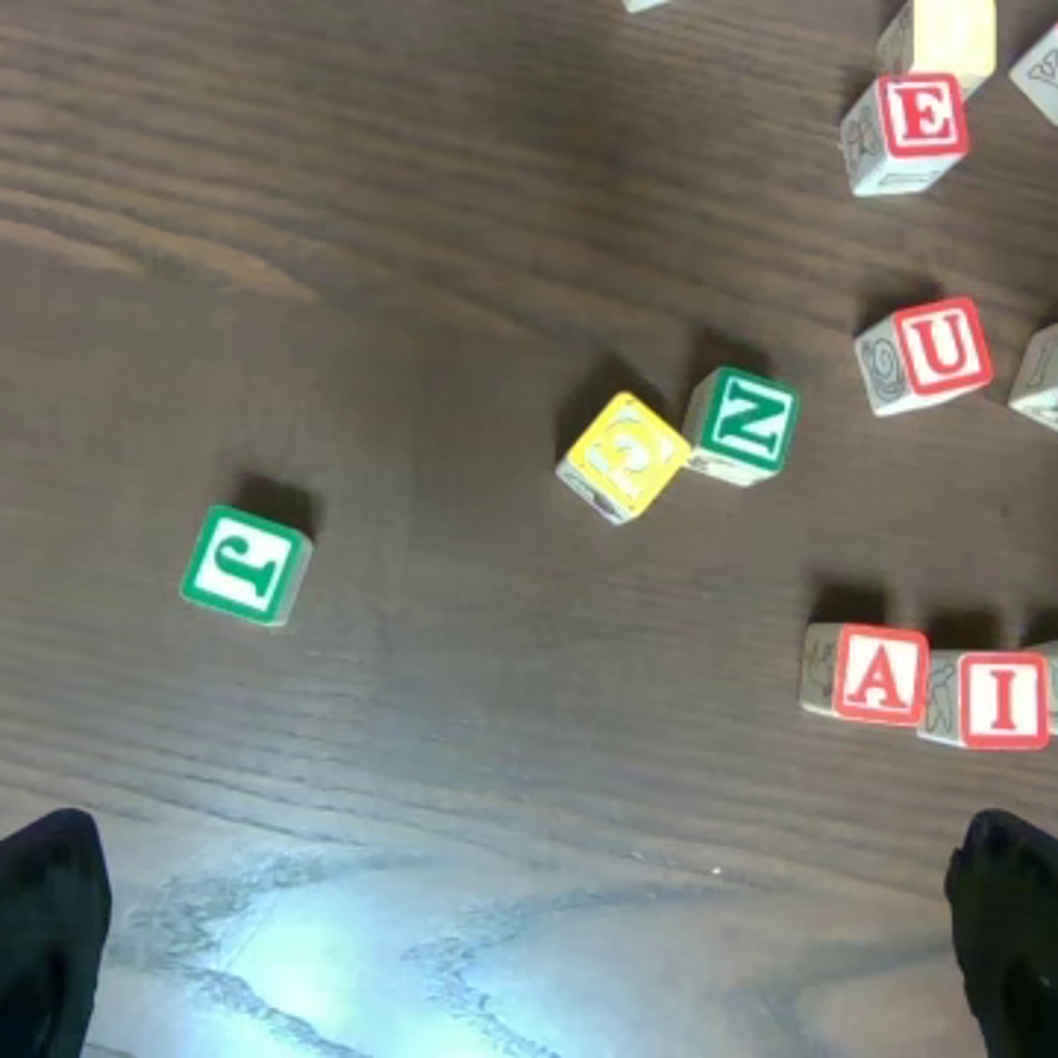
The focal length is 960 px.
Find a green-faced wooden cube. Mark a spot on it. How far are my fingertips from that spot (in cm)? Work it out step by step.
Where the fingertips would meet: pixel (509, 867), depth ≈ 9.5 cm
Green-faced wooden cube: pixel (251, 559), depth ≈ 29.1 cm
Forward = object depth − fingertip depth = 29.1 − 9.5 = 19.6 cm
Right of the fingertips ≈ -8.1 cm
Down from the fingertips ≈ -2.4 cm
Distance = √(forward² + right² + down²) = √(19.6² + (-8.1)² + (-2.4)²) = 21.3 cm
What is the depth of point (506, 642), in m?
0.326
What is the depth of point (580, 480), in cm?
31.5
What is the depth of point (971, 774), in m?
0.337
